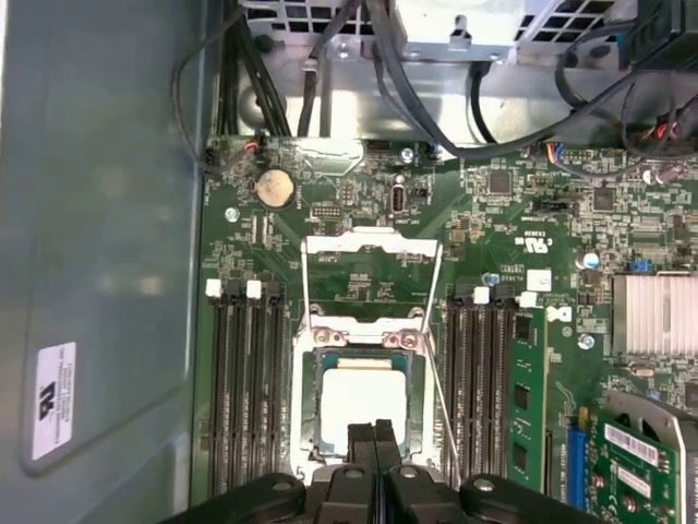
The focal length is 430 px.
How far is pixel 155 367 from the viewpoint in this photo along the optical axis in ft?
0.620

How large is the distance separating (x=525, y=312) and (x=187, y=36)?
0.712ft

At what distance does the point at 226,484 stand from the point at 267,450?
0.091 ft

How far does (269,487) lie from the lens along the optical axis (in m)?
0.101

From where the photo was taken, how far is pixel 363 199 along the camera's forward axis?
0.777ft

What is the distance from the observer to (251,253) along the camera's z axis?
0.771 ft

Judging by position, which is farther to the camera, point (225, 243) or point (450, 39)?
point (225, 243)

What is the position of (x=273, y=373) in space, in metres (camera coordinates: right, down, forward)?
(-0.039, 0.057, 0.229)

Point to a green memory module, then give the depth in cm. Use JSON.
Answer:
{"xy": [529, 404], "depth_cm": 21.0}

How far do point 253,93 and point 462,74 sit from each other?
12.4 cm

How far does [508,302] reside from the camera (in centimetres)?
22.8

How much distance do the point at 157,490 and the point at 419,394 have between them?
0.135m

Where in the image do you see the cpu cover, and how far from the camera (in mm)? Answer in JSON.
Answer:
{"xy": [361, 330], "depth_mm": 228}

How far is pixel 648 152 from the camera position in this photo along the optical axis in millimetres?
229

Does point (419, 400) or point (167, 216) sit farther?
point (419, 400)

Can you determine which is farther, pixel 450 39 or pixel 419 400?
pixel 419 400

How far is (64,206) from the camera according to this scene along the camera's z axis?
12.4cm

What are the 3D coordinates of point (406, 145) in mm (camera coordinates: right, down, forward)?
(33, -66, 238)

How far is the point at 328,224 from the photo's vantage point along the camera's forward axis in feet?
0.774
